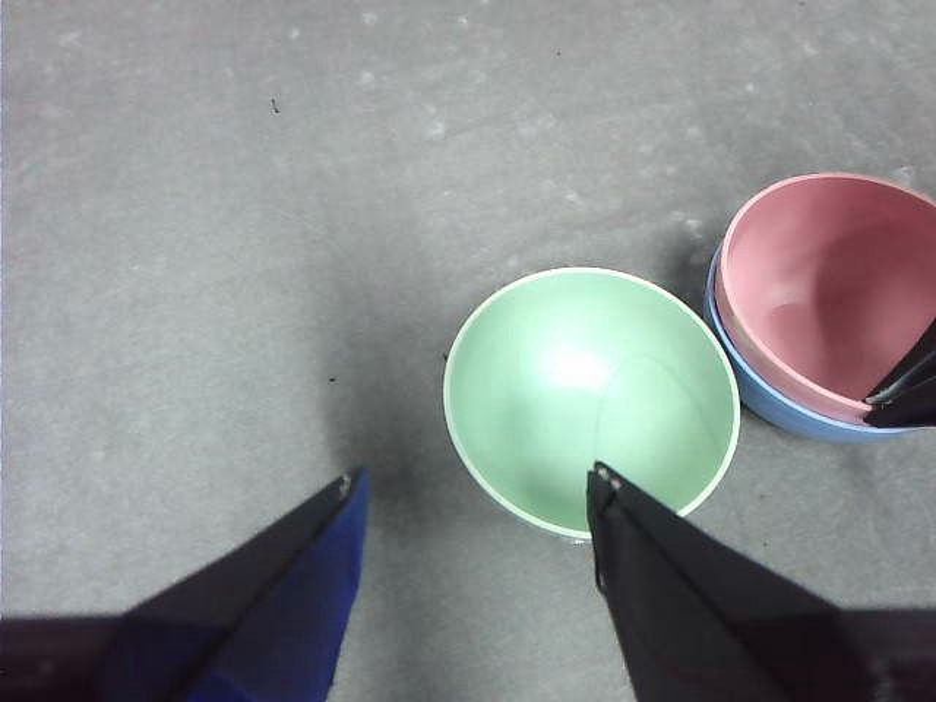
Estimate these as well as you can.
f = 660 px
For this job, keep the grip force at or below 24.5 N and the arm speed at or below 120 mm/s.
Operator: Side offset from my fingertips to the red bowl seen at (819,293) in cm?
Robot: right by 21.8
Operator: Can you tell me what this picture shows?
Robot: A pale green bowl sits on a grey surface beside a pinkish-red bowl stacked in a blue one, with dark gripper fingers reaching in from the edges.
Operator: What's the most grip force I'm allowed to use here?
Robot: 24.5 N
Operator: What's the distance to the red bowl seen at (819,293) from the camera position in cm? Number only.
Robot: 42.7
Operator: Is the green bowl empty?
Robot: Yes, it's empty.
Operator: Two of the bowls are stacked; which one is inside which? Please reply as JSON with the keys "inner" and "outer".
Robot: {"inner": "pinkish-red bowl", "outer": "blue bowl"}
